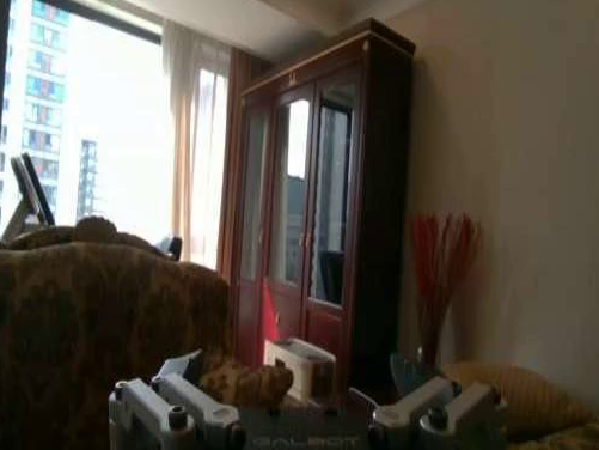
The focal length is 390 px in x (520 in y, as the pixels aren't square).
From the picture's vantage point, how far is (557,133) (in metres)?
1.906

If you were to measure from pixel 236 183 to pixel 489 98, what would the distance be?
2127 millimetres

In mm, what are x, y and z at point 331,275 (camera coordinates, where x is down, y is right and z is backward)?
(240, 198, -2472)

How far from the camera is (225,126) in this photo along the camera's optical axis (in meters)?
3.557

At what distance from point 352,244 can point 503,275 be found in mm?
789

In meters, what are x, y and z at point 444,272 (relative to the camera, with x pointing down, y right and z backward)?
(0.191, 0.773, -2.143)

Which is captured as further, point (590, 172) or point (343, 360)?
point (343, 360)

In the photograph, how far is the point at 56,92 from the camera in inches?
114.62

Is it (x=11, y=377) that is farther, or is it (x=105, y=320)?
(x=105, y=320)

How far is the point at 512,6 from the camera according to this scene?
2.113 meters

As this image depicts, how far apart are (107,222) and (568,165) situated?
2025 mm

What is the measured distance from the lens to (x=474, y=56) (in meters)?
2.262

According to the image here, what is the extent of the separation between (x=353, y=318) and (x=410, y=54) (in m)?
1.317

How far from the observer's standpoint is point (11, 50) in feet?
8.961

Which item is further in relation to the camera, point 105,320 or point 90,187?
point 90,187

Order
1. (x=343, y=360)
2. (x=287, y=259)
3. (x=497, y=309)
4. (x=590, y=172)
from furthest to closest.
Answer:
(x=287, y=259), (x=343, y=360), (x=497, y=309), (x=590, y=172)

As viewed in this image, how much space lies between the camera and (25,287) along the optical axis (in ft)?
3.660

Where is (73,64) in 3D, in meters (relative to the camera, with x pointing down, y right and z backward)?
(-0.958, -1.795, -2.976)

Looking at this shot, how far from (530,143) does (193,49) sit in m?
2.655

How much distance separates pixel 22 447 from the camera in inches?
41.39

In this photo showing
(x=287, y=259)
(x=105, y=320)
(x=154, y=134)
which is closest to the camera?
(x=105, y=320)

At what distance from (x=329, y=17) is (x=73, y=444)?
2749 mm

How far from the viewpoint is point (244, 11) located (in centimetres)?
290.9
